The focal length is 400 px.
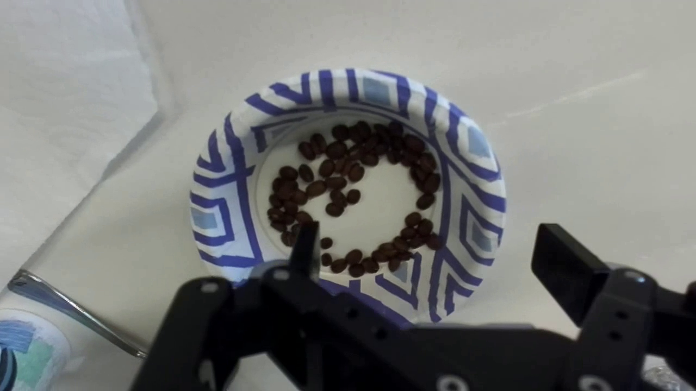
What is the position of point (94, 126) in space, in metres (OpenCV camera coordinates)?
(-0.128, -0.035, 0.199)

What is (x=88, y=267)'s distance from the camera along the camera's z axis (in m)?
0.242

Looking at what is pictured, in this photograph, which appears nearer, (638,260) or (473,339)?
(473,339)

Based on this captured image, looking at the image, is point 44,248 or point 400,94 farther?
point 44,248

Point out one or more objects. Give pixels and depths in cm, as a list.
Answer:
- metal utensil (76, 309): 25.5 cm
- plate (473, 163): 16.7 cm

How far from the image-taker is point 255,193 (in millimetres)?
209

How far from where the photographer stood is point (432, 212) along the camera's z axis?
8.43 inches

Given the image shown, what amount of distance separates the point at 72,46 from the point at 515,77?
0.206 metres

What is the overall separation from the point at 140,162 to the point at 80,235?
6.5cm

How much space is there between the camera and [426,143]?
0.621 ft

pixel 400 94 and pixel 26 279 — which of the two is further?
pixel 26 279

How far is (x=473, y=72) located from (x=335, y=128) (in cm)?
7.1

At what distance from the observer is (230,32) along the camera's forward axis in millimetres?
180

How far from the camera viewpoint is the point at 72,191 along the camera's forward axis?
8.53 inches

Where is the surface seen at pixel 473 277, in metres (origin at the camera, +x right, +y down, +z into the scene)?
(0.059, 0.039, 0.192)

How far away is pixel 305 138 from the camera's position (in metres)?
0.199

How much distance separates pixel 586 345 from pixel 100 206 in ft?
0.772

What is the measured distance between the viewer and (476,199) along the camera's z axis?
0.587ft
